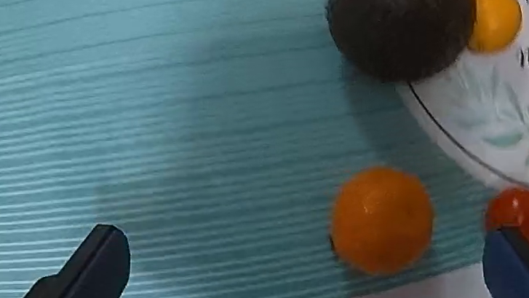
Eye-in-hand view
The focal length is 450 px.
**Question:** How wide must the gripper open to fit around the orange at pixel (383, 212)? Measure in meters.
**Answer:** Around 0.037m.

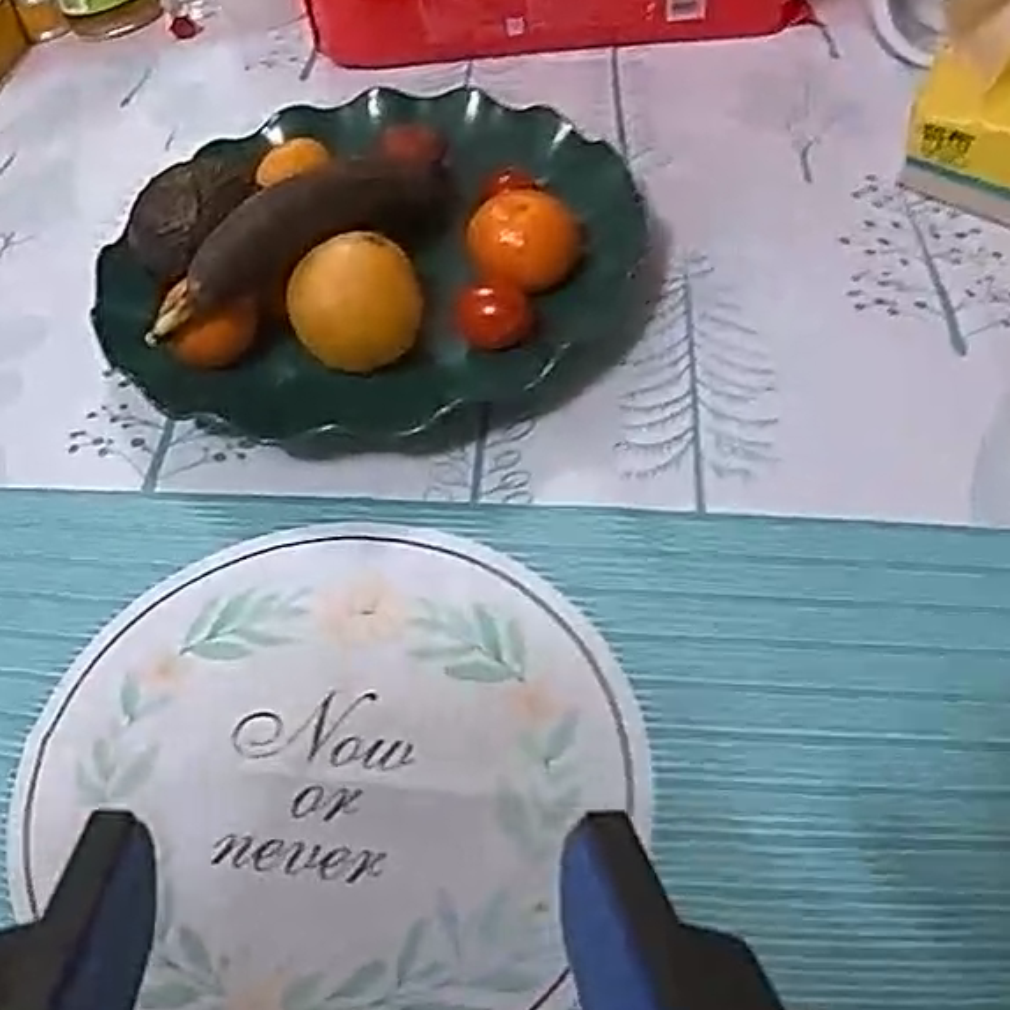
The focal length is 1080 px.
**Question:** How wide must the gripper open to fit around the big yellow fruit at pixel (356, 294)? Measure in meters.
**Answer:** Around 0.053m.

